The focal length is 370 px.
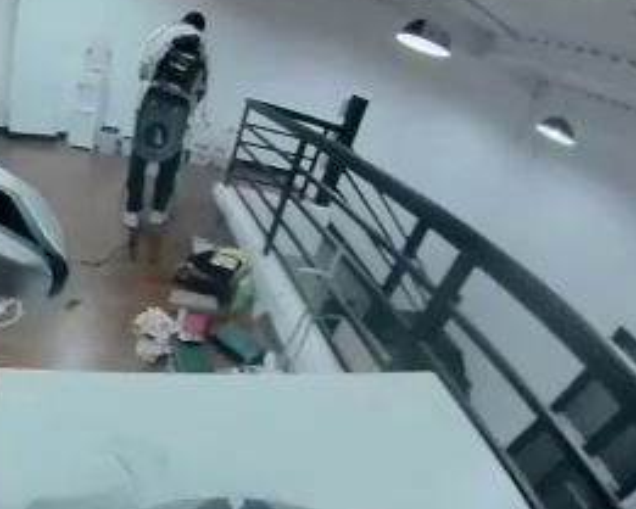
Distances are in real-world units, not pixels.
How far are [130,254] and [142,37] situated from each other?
283.8 cm

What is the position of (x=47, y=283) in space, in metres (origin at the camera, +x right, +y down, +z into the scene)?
(-0.143, 0.012, 0.163)

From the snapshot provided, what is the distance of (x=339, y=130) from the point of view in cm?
374.2

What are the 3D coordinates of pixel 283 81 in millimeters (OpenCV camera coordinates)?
(-354, -2091, 4328)

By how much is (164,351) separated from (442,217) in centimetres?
123.3

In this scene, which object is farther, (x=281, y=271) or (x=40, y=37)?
(x=40, y=37)

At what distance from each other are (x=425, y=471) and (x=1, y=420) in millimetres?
606

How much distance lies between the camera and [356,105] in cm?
364.0

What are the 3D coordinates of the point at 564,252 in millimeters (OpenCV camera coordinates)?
(3633, -124, 5173)

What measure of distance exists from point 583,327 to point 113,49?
14.706ft

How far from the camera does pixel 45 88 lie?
318.5 cm

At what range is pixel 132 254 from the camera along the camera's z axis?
212.2cm

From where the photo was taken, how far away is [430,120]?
17.249ft

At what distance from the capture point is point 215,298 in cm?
193.1

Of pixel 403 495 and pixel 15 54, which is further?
pixel 15 54

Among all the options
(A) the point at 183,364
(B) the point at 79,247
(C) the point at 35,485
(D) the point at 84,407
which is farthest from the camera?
(B) the point at 79,247

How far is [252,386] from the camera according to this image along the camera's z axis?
526 millimetres

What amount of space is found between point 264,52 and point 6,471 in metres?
4.643

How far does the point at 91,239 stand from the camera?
207.7 centimetres

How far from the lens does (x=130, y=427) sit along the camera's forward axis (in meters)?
0.379

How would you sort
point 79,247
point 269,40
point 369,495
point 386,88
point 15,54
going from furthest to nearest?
1. point 386,88
2. point 269,40
3. point 15,54
4. point 79,247
5. point 369,495

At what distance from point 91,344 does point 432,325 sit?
1.389 meters

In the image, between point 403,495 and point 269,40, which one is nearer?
point 403,495
